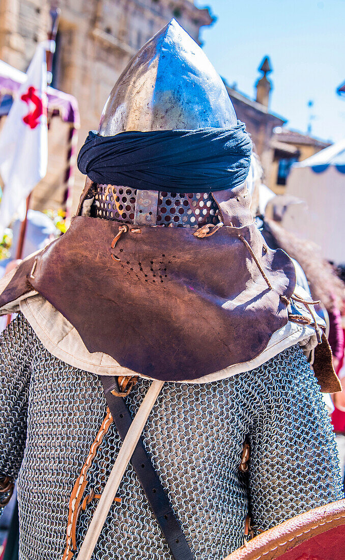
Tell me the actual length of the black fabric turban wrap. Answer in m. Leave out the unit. 0.254
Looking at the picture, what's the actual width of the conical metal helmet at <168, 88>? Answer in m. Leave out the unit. 0.184
